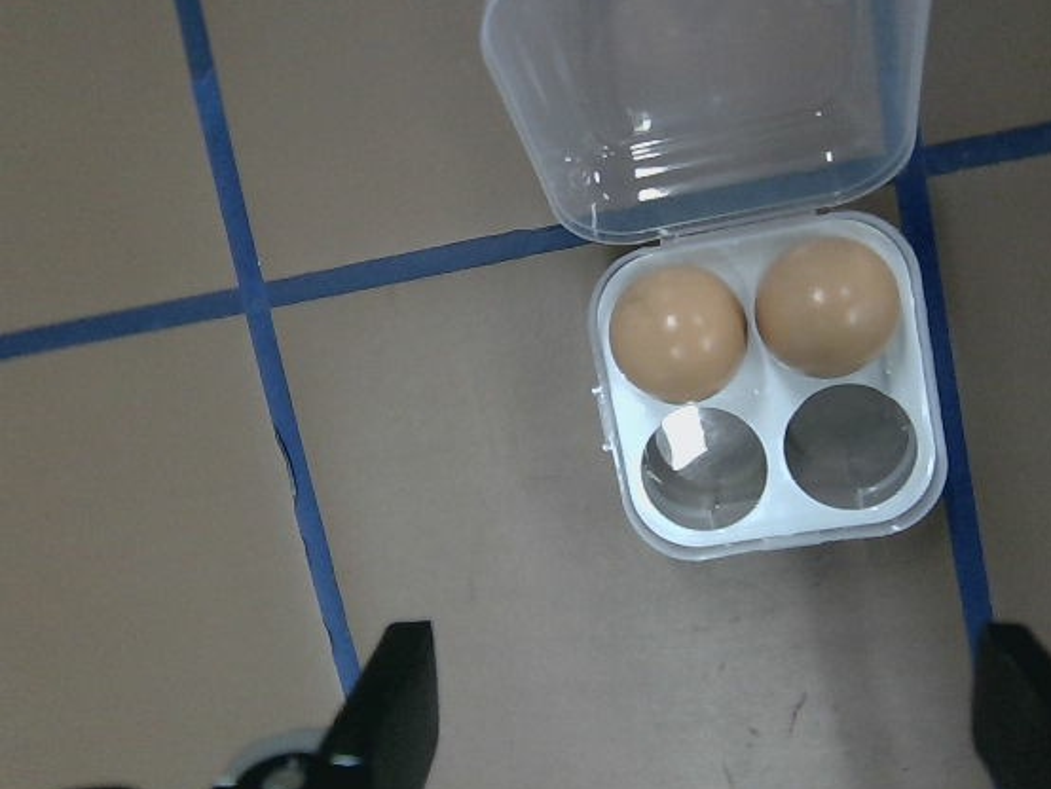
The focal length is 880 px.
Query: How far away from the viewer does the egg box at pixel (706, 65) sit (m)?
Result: approximately 0.290 meters
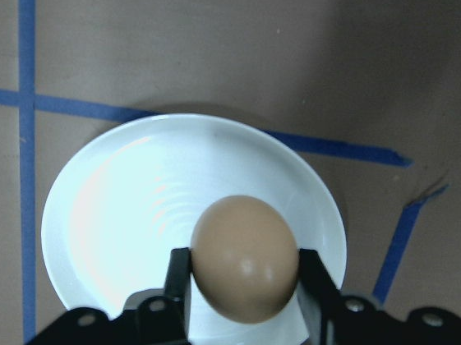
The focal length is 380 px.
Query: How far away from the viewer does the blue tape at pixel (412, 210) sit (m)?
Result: approximately 0.225 meters
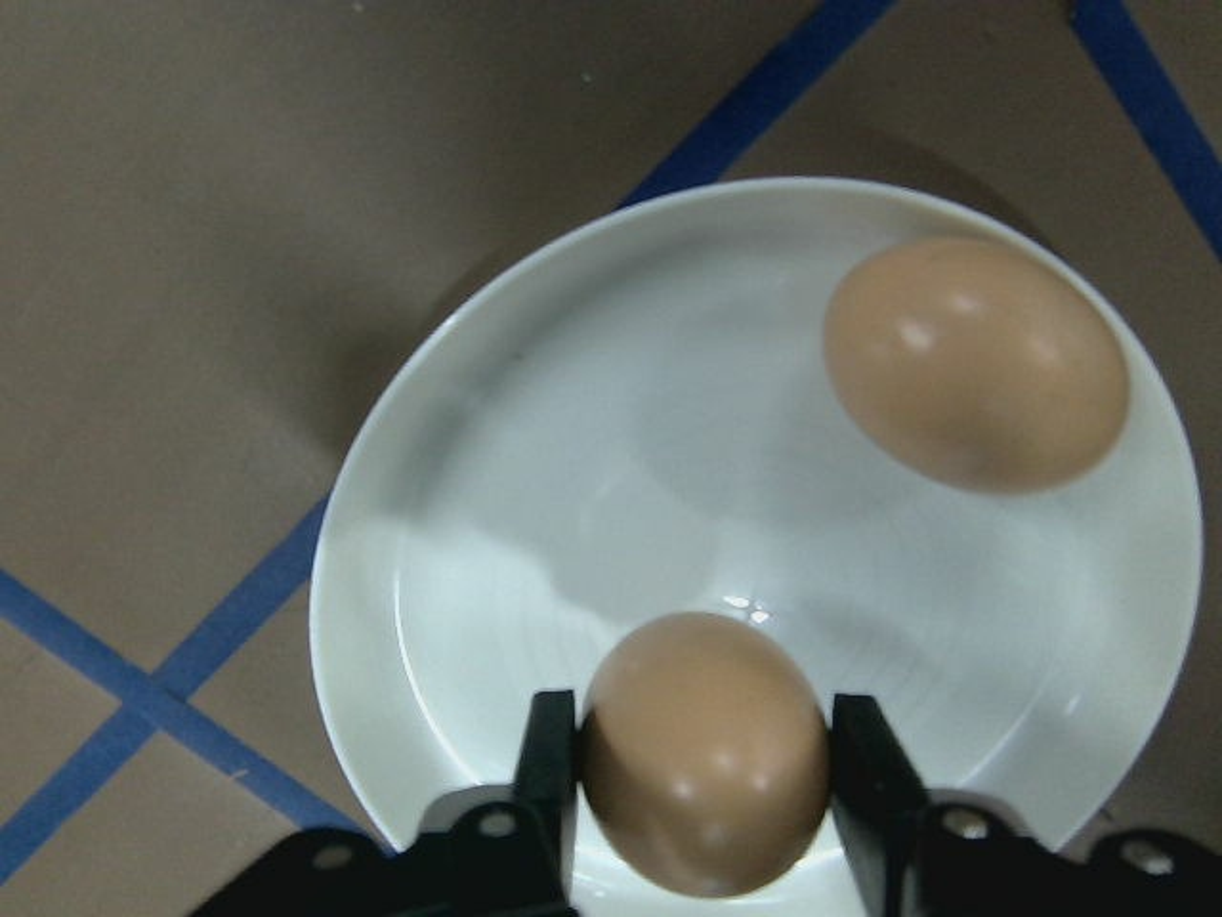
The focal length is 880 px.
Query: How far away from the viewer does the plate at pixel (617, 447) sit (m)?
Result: approximately 0.179 meters
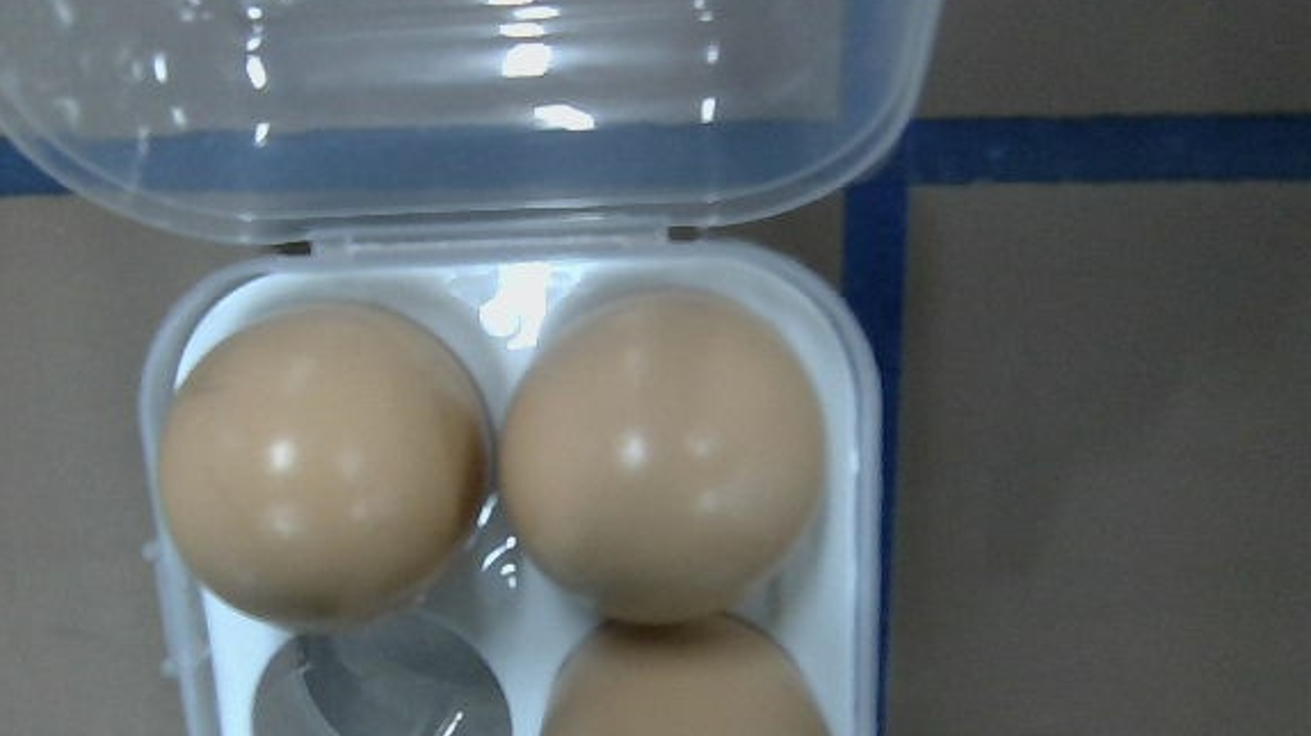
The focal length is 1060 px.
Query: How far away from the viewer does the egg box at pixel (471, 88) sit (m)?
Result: approximately 0.170 meters
